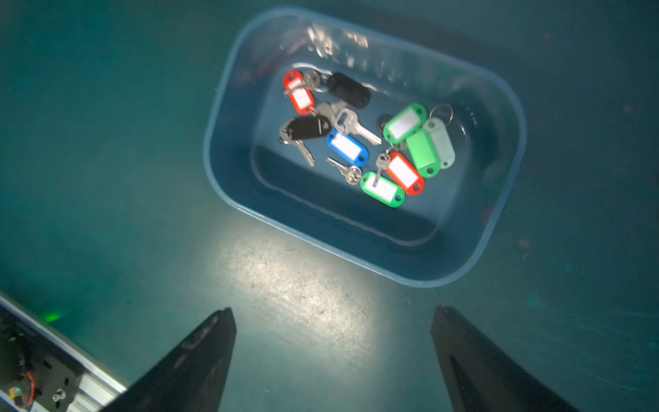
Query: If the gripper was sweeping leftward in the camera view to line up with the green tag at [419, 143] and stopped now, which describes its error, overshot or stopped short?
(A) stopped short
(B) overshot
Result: B
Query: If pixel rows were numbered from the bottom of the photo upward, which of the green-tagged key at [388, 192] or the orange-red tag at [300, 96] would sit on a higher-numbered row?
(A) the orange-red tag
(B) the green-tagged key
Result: A
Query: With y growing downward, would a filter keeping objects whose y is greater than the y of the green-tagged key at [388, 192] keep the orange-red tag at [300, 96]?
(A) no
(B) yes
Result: A
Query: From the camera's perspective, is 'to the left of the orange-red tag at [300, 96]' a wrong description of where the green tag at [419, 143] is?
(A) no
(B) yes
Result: B
